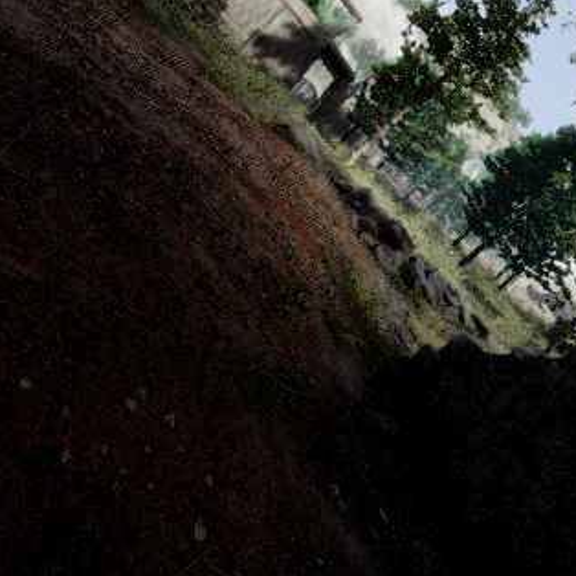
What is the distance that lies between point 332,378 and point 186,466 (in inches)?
108

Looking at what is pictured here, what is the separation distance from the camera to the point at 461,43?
66.7 ft

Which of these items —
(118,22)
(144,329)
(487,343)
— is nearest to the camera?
(144,329)

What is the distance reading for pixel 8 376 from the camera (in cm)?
316

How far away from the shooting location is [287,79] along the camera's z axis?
27.0 meters

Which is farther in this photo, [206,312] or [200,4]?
[200,4]

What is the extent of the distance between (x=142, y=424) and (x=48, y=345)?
664 mm

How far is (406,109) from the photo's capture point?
23501 mm

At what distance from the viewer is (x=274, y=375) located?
5.26 meters

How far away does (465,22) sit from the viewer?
74.1 feet

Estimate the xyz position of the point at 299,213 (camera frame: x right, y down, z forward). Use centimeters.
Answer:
(20, -114, 896)

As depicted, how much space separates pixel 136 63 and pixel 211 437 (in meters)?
6.55

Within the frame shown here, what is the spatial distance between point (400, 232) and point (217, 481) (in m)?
9.98

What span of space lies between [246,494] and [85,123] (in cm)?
348

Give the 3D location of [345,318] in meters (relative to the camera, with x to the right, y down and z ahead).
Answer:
(0.73, 0.34, 7.32)

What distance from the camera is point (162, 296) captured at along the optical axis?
4640mm

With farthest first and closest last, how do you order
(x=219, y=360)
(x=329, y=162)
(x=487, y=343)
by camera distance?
(x=329, y=162) → (x=487, y=343) → (x=219, y=360)

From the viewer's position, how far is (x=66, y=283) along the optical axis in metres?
3.89

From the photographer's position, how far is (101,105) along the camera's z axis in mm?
6171

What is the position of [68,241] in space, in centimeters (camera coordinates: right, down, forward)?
(-142, -35, 425)

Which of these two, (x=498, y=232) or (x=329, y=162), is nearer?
(x=329, y=162)

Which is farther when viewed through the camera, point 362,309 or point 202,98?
point 202,98

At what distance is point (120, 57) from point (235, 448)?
6228 mm
